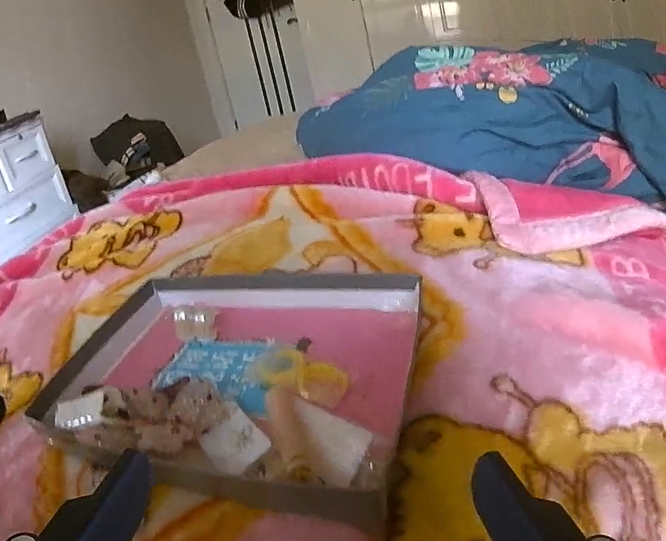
Question: distance from camera to the surface at (485, 293)?
[A] 0.705 m
[B] 0.127 m
[C] 0.225 m
[D] 0.399 m
Answer: D

Question: Give me the depth of the surface at (55, 434).
[A] 0.118 m
[B] 0.279 m
[C] 0.181 m
Answer: B

Question: What's the distance from my viewpoint to the surface at (522, 539)?
[A] 0.074 m
[B] 0.147 m
Answer: A

